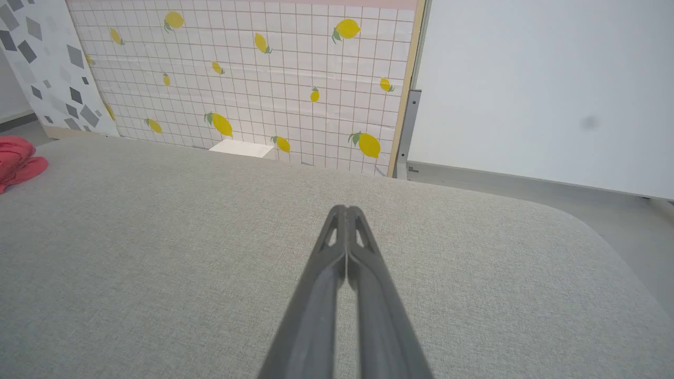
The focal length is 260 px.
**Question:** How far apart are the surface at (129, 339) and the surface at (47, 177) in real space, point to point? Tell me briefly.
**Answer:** They're about 37 centimeters apart.

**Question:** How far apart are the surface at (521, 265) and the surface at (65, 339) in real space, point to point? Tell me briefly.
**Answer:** They're about 46 centimeters apart.

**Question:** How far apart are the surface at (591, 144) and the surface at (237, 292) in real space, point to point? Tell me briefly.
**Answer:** They're about 128 centimeters apart.

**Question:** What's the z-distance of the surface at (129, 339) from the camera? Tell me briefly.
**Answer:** Its depth is about 21 centimeters.

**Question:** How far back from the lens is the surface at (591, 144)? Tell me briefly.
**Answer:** The depth is 94 centimeters.

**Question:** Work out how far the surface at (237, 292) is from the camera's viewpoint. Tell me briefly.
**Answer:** 24 centimeters.

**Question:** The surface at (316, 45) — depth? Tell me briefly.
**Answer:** Around 79 centimeters.

